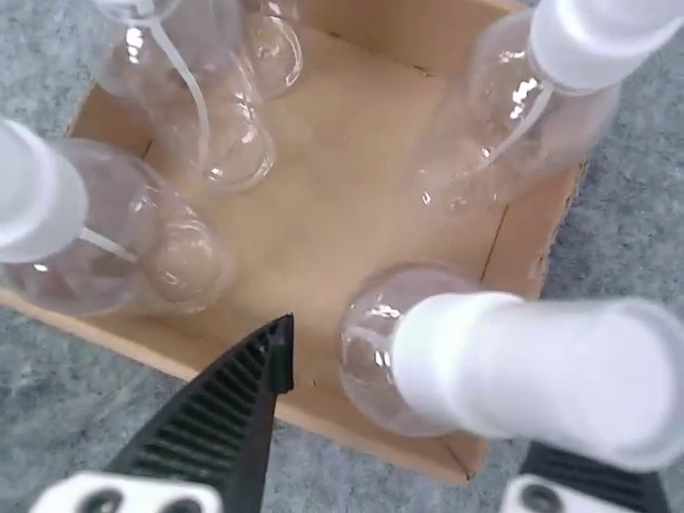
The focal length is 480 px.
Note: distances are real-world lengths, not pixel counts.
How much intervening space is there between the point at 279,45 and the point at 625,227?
0.549 ft

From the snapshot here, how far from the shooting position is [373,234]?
205 mm

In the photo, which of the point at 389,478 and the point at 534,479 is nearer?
the point at 534,479

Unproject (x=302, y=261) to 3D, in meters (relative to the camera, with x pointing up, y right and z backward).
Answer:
(-0.003, -0.014, -0.203)

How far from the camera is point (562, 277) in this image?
0.674 feet

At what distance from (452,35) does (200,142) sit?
4.27 inches

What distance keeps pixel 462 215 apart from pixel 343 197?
0.051 meters

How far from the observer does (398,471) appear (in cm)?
19.3

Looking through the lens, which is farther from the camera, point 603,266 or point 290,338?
point 603,266

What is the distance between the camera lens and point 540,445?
0.286 feet

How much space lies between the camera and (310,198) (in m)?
0.206

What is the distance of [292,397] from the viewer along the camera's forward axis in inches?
6.29

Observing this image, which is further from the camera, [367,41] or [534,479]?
[367,41]

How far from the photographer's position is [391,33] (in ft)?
0.650

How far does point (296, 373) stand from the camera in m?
0.196

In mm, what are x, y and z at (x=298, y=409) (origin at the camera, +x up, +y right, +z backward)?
(-47, -12, -146)
